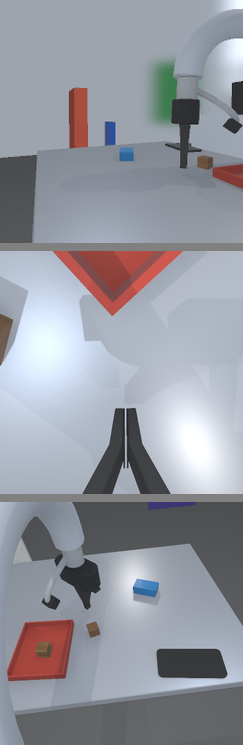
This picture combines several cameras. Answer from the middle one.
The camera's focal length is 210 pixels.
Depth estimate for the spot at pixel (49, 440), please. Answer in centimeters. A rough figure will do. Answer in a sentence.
The camera is separated from the spot at pixel (49, 440) by 16 centimeters.
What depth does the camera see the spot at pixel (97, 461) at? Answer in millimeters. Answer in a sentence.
Along the camera's viewing axis, the spot at pixel (97, 461) is 171 millimeters out.
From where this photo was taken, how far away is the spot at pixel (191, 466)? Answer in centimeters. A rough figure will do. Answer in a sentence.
The range from the camera to the spot at pixel (191, 466) is 18 centimeters.
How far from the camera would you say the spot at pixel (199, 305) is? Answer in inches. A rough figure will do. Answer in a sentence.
The distance between the lens and the spot at pixel (199, 305) is 4 inches.
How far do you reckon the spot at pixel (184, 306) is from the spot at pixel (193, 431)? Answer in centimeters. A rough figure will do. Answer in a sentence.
The distance of the spot at pixel (184, 306) from the spot at pixel (193, 431) is about 9 centimeters.
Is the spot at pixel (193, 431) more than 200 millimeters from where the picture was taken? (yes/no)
No.
